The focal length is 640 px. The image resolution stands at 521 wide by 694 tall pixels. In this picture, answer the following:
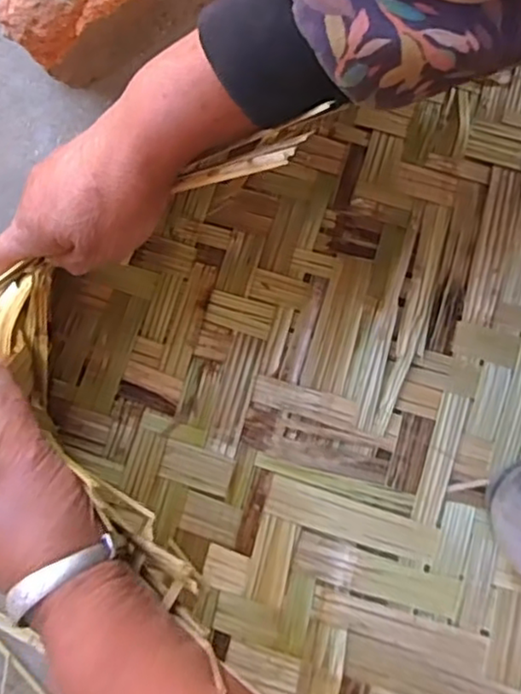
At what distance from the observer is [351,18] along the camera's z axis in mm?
222

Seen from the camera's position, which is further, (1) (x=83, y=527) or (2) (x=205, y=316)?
(2) (x=205, y=316)

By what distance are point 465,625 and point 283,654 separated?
119mm

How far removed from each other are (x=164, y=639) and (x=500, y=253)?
0.326 meters

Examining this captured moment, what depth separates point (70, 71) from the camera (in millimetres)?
395

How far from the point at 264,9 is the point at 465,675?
0.433 meters

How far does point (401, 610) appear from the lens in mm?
485

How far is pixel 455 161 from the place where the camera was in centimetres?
47.2

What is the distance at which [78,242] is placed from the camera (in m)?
0.317

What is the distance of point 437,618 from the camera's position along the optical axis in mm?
488

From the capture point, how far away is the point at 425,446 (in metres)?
0.479

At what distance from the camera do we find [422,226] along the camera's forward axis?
0.472 m

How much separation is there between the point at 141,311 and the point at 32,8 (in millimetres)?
216

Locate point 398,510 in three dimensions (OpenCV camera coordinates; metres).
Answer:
(0.088, 0.096, 0.480)

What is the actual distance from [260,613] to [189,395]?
0.456 ft

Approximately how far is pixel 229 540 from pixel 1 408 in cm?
19.5

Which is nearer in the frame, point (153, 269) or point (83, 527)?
point (83, 527)

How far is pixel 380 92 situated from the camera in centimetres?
25.1

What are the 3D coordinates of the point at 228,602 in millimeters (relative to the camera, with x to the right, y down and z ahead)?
(-24, 150, 471)

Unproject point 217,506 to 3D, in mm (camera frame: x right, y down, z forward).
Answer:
(-32, 94, 471)
